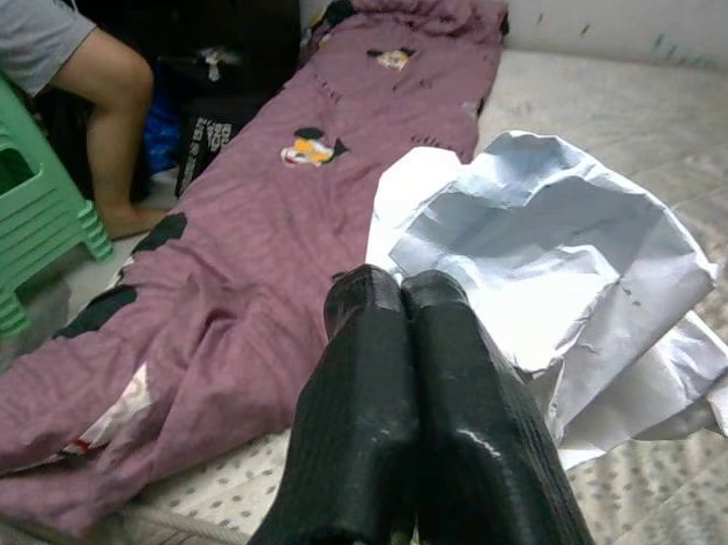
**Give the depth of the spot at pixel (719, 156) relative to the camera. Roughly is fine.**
84 cm

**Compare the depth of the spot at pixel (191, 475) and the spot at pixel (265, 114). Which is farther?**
The spot at pixel (265, 114)

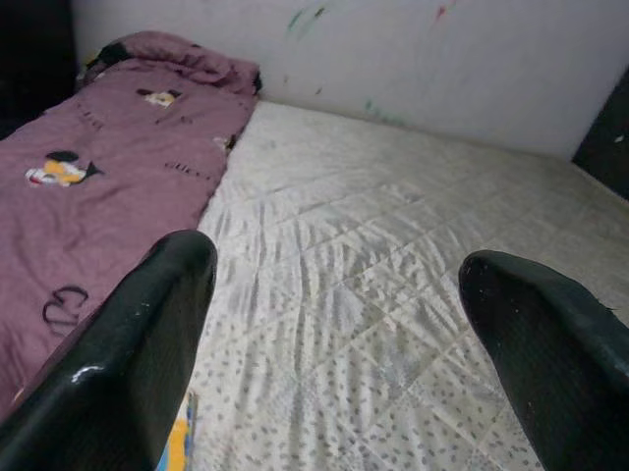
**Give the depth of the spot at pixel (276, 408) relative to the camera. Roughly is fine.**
43 cm

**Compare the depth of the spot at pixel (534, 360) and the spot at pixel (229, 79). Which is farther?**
The spot at pixel (229, 79)

